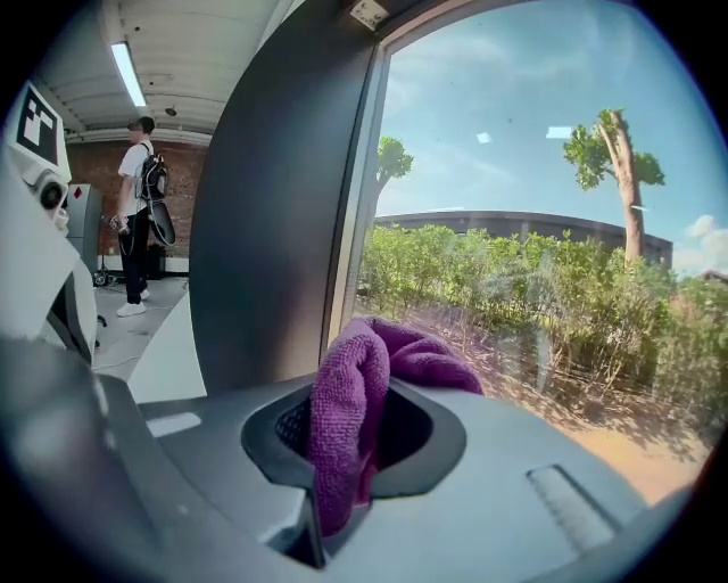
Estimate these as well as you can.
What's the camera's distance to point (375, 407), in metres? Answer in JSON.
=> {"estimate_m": 0.069}
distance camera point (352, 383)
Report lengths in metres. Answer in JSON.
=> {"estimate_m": 0.067}
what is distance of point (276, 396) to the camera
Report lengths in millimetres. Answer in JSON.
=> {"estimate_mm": 63}
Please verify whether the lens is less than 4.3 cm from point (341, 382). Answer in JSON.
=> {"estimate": false}
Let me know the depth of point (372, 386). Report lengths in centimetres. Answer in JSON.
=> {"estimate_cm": 7.1}
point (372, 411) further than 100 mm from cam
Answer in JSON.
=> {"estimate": false}
